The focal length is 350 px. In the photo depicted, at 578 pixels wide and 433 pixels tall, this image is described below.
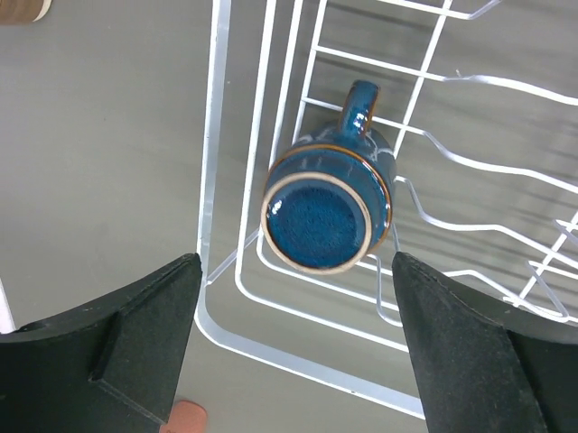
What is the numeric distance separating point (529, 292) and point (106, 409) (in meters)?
0.279

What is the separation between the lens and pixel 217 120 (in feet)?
0.448

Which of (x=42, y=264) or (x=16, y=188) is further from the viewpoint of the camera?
(x=42, y=264)

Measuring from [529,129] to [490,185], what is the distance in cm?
4.0

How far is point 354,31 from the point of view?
0.680 feet

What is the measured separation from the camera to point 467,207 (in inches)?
9.43

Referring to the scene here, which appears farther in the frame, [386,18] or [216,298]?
[216,298]

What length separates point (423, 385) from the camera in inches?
4.48

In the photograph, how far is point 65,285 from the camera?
409 millimetres

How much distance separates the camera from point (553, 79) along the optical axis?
0.193 m

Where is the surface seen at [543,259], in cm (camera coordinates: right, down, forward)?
(17.4, 2.9, 24.3)

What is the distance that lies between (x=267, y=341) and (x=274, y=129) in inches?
8.61

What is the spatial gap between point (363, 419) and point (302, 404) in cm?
6.8

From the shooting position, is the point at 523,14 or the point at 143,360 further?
the point at 523,14

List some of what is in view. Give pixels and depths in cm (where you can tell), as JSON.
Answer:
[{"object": "dark blue mug", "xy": [327, 217], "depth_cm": 15.3}, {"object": "white wire dish rack", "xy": [212, 180]}]

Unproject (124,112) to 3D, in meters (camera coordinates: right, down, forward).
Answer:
(-0.134, -0.083, 0.276)

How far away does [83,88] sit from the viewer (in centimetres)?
27.6

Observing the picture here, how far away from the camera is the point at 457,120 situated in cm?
21.6
